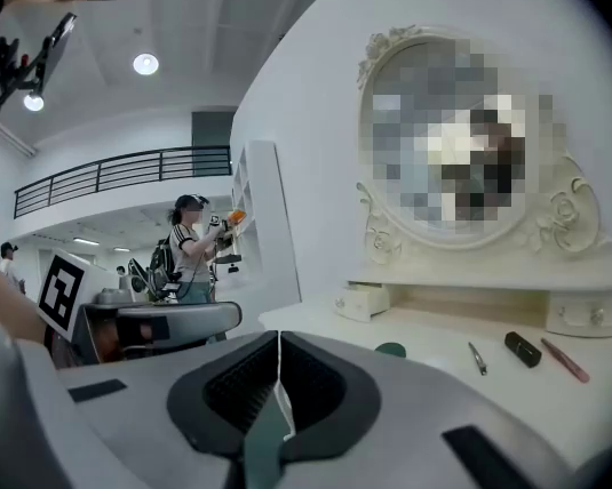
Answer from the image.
- What distance is the point at 418,112 from the camera at (cm)? Format: JSON
- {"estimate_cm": 41.7}
- Find the distance between the point at 149,130 and the point at 403,113. Give it in cm. Format: JSON
- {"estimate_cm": 475.5}
- How far back from the lens is the point at 403,113 (cm)? Format: JSON
- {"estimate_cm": 45.6}
